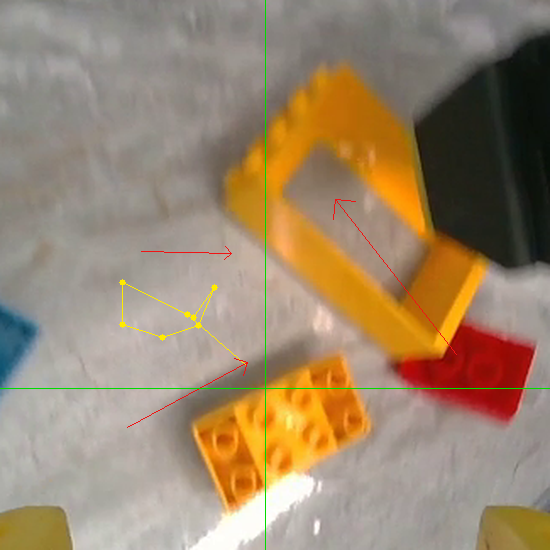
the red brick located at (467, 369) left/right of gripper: Right
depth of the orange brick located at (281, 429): 23.2 cm
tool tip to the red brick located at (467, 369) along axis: 16.2 cm
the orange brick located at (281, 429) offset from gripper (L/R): Right: 0.4 cm
